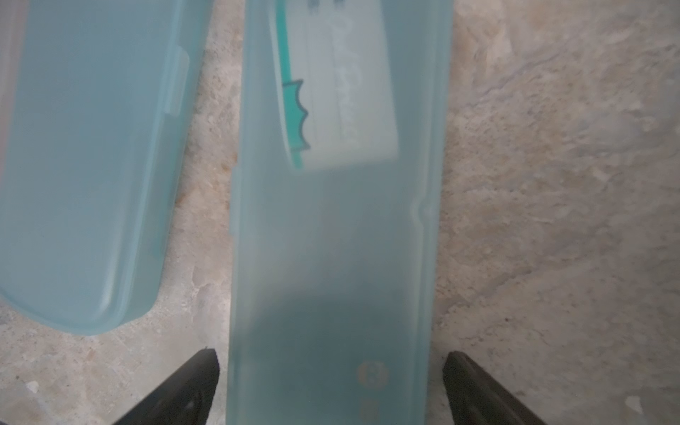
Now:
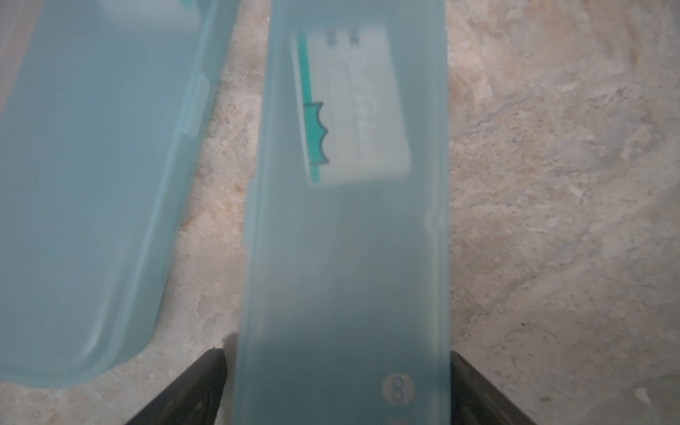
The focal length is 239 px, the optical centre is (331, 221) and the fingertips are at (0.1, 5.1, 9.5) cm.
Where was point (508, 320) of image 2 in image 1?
[490, 314]
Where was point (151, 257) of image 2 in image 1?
[148, 233]
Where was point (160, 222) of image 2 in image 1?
[154, 202]
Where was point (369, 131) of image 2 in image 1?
[352, 111]
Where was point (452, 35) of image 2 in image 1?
out of view
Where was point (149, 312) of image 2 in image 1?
[152, 280]
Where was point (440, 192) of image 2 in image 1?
[429, 179]
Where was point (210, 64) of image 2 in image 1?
[188, 34]
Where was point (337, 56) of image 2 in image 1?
[319, 22]
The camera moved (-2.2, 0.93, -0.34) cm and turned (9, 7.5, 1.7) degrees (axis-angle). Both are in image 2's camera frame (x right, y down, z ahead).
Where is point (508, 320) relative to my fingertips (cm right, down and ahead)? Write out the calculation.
Same point in image 1: (490, 314)
Lens distortion: small
With the camera's turn undone = (490, 314) rotated by (-9, -7.5, -1.7) degrees = (461, 347)
Parallax in x = 461 - 508 = -47 px
Pixels from centre = 461 - 331 = 130 px
Depth = (focal length · move right - pixels from centre · move ahead) / parallax = (239 · (-2.2) - 130 · (-0.34)) / (-47) = (-525.8 - (-44.2)) / (-47) = -481.6 / (-47) = 10.2 cm
Right of the camera ≈ 7.6 cm
Down from the camera ≈ 4.0 cm
Offset = (right, down, depth) - fingertips = (7.6, 4.0, 10.2) - (0.1, 5.1, 9.5) = (7.5, -1.1, 0.7) cm
Is that point where the fingertips would close? no
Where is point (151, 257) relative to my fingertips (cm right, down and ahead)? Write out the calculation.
Same point in image 1: (148, 233)
Lens distortion: small
With the camera's turn undone = (148, 233) rotated by (-9, -7.5, -1.7) degrees = (88, 282)
Parallax in x = 88 - 151 = -63 px
Pixels from centre = 88 - 331 = -243 px
Depth = (focal length · move right - pixels from centre · move ahead) / parallax = (239 · (-2.2) - (-243) · (-0.34)) / (-63) = (-525.8 - 82.62) / (-63) = -608.42 / (-63) = 9.7 cm
Right of the camera ≈ -7.3 cm
Down from the camera ≈ 1.3 cm
Offset = (right, down, depth) - fingertips = (-7.3, 1.3, 9.7) - (0.1, 5.1, 9.5) = (-7.4, -3.8, 0.2) cm
Is that point where the fingertips would close? no
